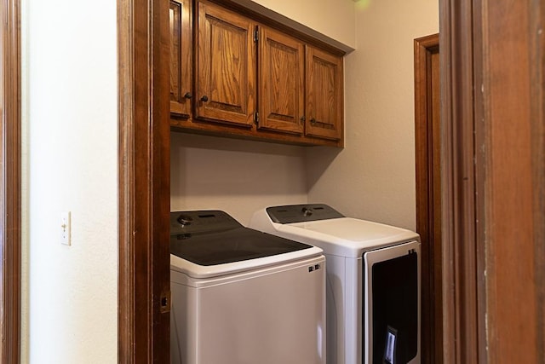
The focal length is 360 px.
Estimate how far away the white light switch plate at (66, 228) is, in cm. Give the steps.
Edges: (65, 211), (66, 245)
Real size ≈ 10.8 cm
Size in the image = √((66 - 65)² + (245 - 211)²) = 34 px
Depth = focal length · real size / size in the image = 360 · 10.8 / 34 = 114.4 cm
